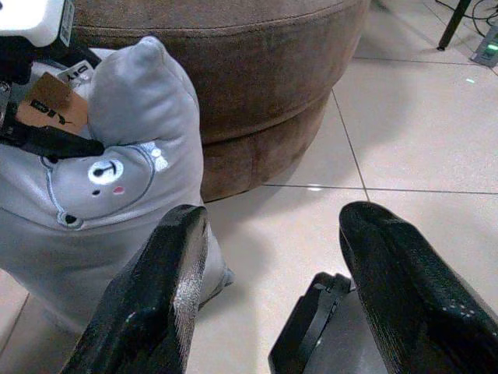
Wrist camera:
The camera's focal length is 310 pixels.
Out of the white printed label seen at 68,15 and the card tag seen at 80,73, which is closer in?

the white printed label

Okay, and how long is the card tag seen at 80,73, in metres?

approx. 0.024 metres

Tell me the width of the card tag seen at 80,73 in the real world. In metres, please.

approx. 0.013 metres

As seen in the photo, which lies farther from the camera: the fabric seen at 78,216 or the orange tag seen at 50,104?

the fabric

